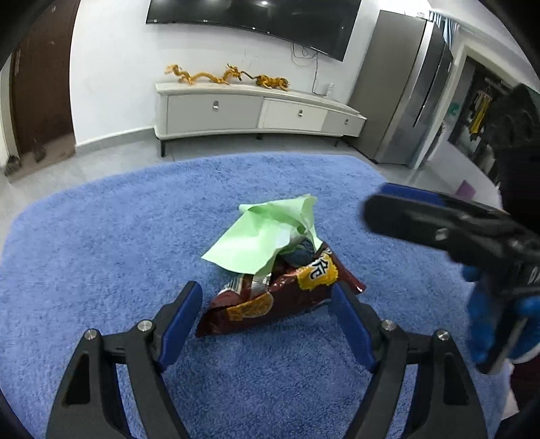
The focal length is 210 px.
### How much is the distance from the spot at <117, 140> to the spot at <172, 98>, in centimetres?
54

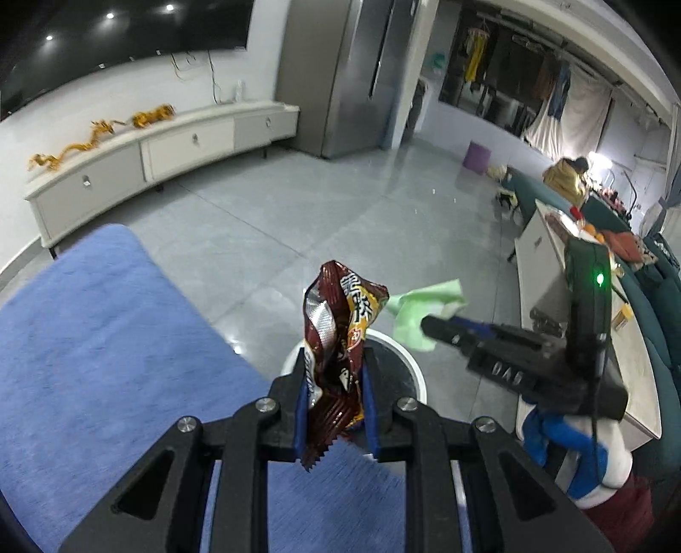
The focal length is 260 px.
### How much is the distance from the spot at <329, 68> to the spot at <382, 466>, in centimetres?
200

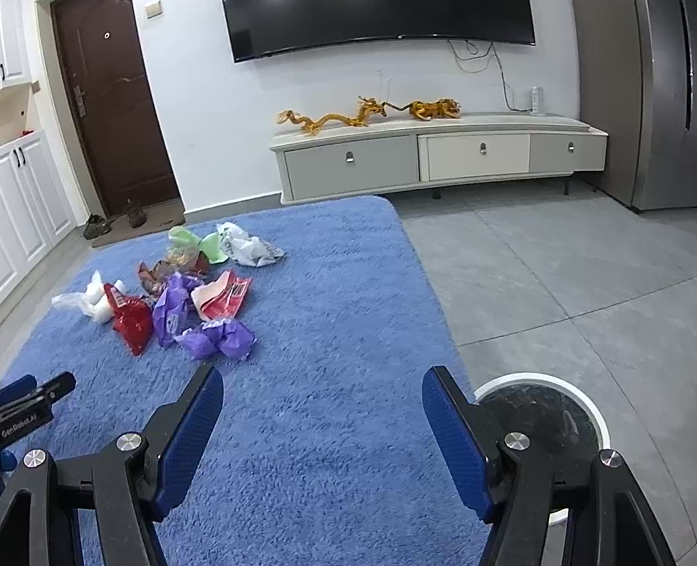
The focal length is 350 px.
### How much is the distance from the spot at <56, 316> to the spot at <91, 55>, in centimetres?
249

